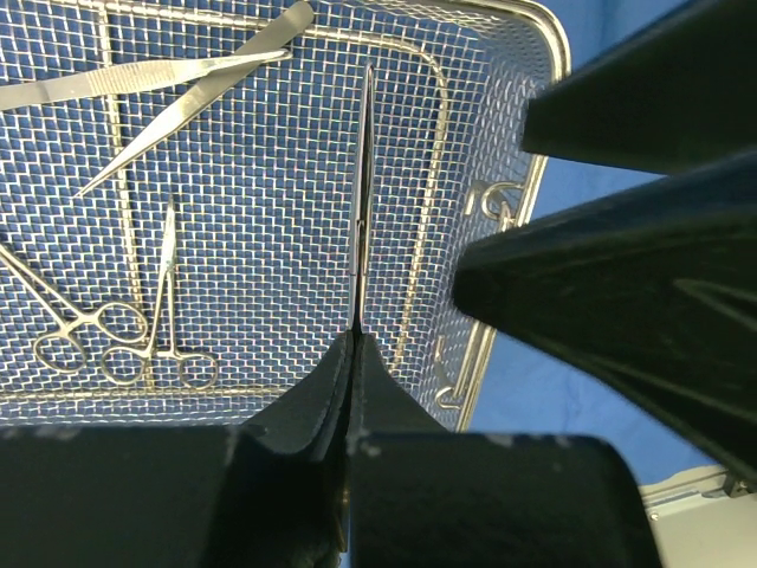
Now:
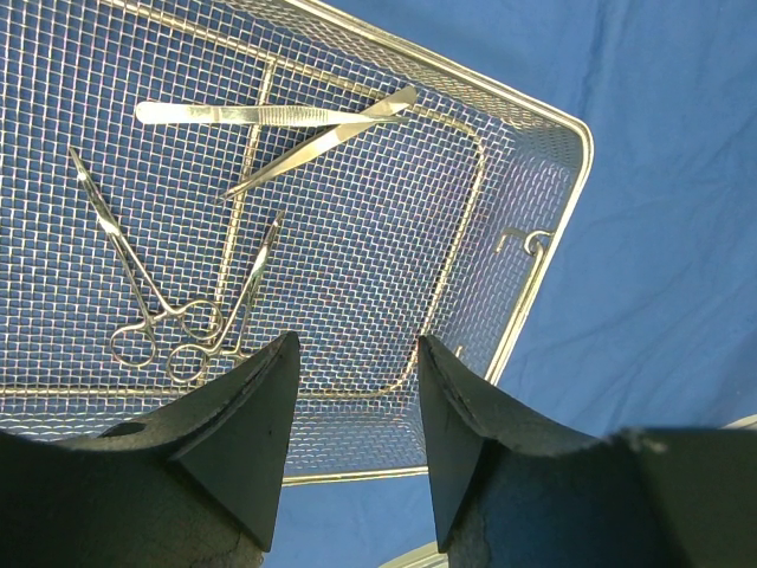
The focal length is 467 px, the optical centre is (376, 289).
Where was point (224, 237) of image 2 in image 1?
[118, 231]
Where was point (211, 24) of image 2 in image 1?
out of view
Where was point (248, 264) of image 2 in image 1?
[157, 258]
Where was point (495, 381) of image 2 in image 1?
[474, 386]
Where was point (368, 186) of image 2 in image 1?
[278, 148]
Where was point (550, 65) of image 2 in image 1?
out of view
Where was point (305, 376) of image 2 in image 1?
[265, 372]
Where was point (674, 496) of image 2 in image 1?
on the gripper
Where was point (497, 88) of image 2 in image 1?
out of view
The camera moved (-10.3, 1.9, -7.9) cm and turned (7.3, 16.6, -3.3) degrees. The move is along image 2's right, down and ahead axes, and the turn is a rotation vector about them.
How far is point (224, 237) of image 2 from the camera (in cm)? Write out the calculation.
Same point in image 1: (118, 231)
Lens distortion: small
Corrected for the turn = (118, 231) rotated by (-7.3, -16.6, 3.3) degrees = (-91, 262)
Disparity in x = -91 − 224 = -315 px
Pixels from centre = -91 − 376 = -467 px
Depth = (focal length × move right − pixels from centre × move ahead) ÷ disparity = (467 × (-10.3) − (-467) × (-7.9)) ÷ (-315) = (-4810.1 − 3689.3) ÷ (-315) = -8499.4 ÷ (-315) = 27.0 cm
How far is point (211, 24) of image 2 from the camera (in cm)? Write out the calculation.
Same point in image 1: out of view, so can't triangulate
Estimated depth ≈ 22.2 cm
